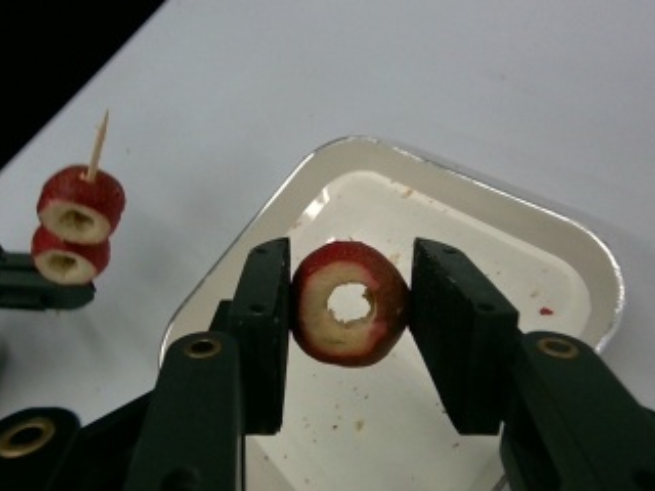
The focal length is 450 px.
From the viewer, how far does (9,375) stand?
0.911 feet

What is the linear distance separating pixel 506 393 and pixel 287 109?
0.245 m

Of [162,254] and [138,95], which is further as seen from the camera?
[138,95]

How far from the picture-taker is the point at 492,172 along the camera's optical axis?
199mm

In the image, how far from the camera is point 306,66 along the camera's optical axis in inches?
11.70

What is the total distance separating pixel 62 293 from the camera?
0.661 ft

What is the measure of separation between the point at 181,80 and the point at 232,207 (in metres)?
0.167

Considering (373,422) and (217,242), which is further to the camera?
(217,242)

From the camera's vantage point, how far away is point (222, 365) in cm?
6.3

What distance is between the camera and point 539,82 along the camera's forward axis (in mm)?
211

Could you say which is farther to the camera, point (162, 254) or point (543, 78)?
point (162, 254)

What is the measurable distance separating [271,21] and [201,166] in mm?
140

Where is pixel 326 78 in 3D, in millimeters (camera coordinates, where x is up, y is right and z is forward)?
(105, -1, 281)

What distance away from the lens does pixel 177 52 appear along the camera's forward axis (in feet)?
1.294

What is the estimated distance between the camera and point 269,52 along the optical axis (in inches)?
12.83

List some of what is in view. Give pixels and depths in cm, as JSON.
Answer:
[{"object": "tray", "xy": [512, 254], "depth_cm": 17.5}]

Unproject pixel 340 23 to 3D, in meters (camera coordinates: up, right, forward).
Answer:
(0.152, 0.009, 0.303)

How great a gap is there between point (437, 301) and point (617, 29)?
198mm
